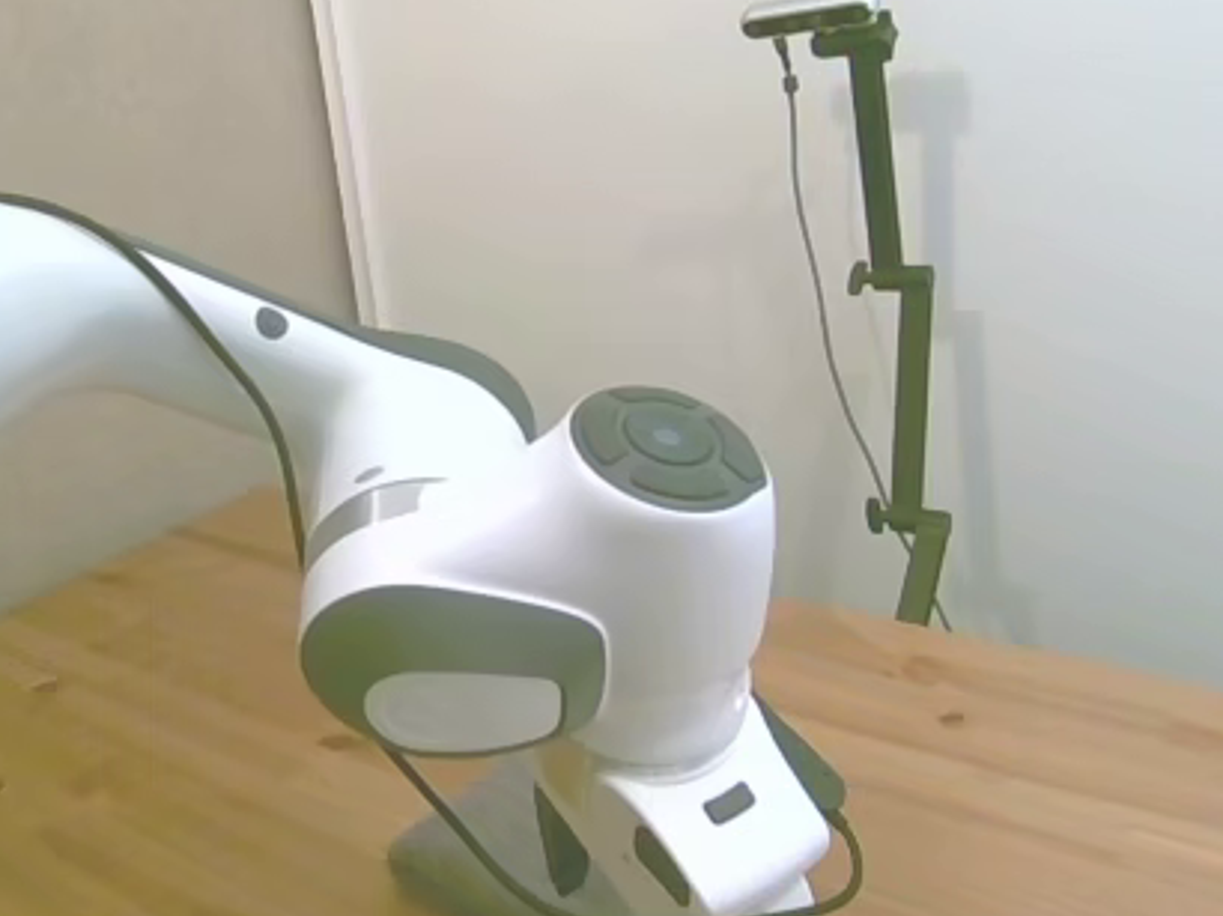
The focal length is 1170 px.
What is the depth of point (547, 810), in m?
0.605
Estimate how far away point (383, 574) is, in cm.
40.4
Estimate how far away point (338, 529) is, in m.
0.433
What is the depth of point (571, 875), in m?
0.632
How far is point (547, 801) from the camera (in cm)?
60.1
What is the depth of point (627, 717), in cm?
44.3
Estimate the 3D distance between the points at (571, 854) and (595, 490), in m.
0.317
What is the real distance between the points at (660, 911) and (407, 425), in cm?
24.1
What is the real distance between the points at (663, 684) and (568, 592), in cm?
5.7
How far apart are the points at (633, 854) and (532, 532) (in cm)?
19.9
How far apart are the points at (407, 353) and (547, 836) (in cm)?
28.9
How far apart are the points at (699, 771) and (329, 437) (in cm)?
19.7
